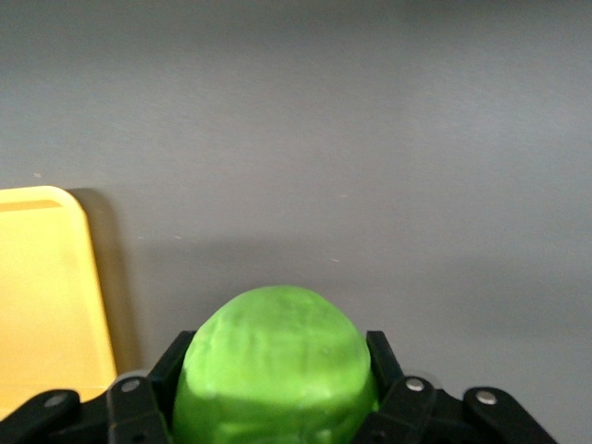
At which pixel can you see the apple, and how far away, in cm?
(274,365), 11.0 cm

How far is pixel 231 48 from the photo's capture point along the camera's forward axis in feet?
1.088

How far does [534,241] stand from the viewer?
0.321m

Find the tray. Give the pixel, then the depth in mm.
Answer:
(46,287), 403 mm

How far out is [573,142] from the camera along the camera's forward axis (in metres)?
0.303

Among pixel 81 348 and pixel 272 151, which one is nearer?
pixel 272 151

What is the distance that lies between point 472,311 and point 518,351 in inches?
2.32

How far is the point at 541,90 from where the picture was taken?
30.0 cm

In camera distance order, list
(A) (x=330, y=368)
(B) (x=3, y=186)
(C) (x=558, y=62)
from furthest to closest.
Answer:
1. (B) (x=3, y=186)
2. (C) (x=558, y=62)
3. (A) (x=330, y=368)

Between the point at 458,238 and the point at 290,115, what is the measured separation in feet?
0.633

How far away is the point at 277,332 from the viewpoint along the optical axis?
0.390 ft

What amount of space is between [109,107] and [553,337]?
48.5 centimetres

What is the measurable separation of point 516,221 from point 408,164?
110 mm

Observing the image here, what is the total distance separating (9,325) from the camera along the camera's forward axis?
42.0 cm

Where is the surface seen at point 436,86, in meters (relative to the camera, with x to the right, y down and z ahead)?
(0.121, -0.120, 0.311)

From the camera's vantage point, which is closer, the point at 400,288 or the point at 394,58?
the point at 394,58

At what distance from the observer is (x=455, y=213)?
0.327 m

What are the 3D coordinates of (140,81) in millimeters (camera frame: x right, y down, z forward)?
(-156, -139, 350)

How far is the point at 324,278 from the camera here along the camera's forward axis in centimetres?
35.6
